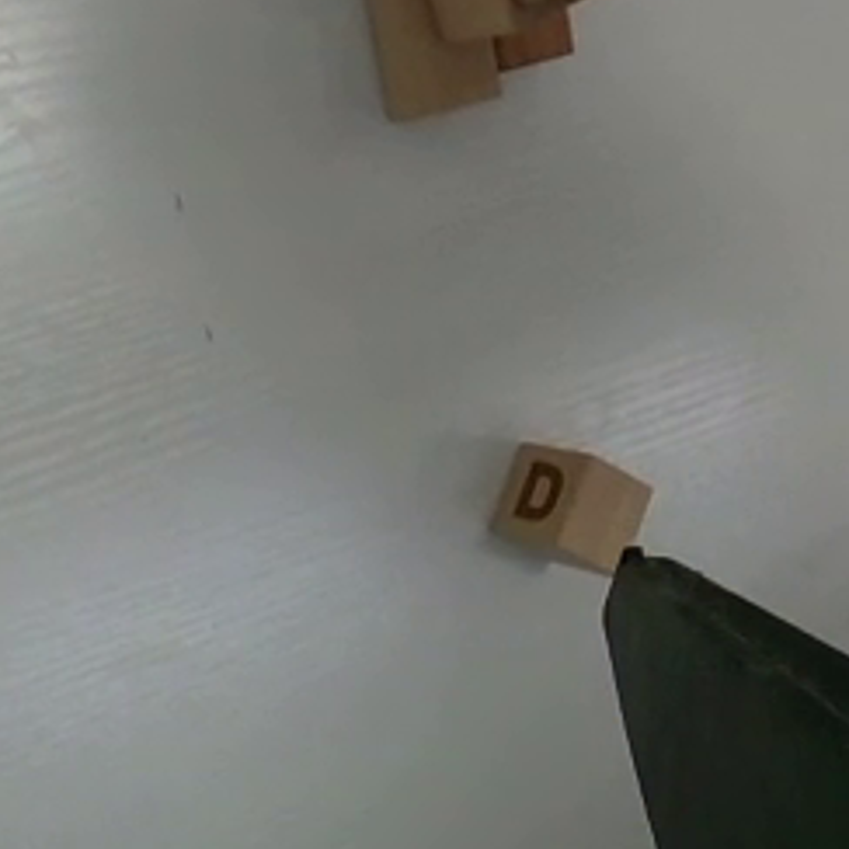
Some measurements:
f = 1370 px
With the wrist camera held in place, toward which side should the tan cube near [572, 506] be moved to centre it horizontally in the image?

left

Is the width of the tan cube near [572, 506] under 70 millimetres? Write 1 for yes and 0 for no.

1

